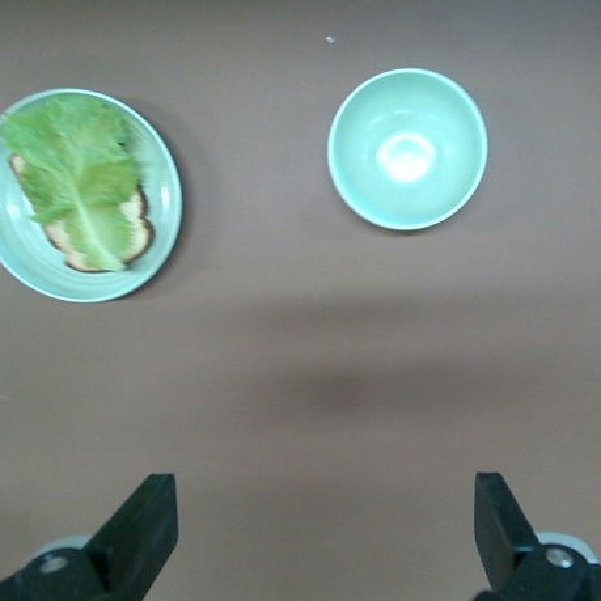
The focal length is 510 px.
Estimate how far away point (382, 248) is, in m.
0.50
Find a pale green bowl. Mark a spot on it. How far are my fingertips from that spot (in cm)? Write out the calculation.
Where the fingertips would meet: at (327, 484), depth ≈ 16.4 cm
Pale green bowl: at (409, 143), depth ≈ 47.2 cm
Forward = object depth − fingertip depth = 47.2 − 16.4 = 30.8 cm
Right of the fingertips ≈ 5.7 cm
Down from the fingertips ≈ -20.1 cm
Straight-line distance = √(forward² + right² + down²) = √(30.8² + 5.7² + (-20.1)²) = 37.2 cm
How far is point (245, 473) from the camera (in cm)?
53.3
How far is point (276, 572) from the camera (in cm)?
54.7
